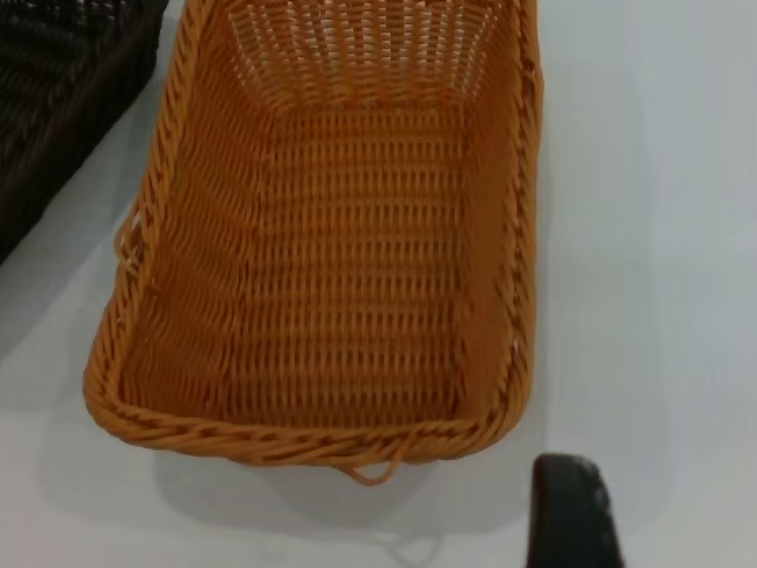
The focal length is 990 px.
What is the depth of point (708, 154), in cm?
55.1
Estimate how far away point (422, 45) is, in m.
0.563
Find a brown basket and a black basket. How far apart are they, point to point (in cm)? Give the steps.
Brown basket: pixel (331, 228), depth ≈ 54.7 cm
Black basket: pixel (2, 63), depth ≈ 62.9 cm
Gap in the image plane ≈ 23.6 cm
Depth gap = 62.9 − 54.7 = 8.2 cm
Total distance = √(gap in the image plane² + depth gap²) = √(23.6² + 8.2²) = 25.0 cm
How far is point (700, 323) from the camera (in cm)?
50.2
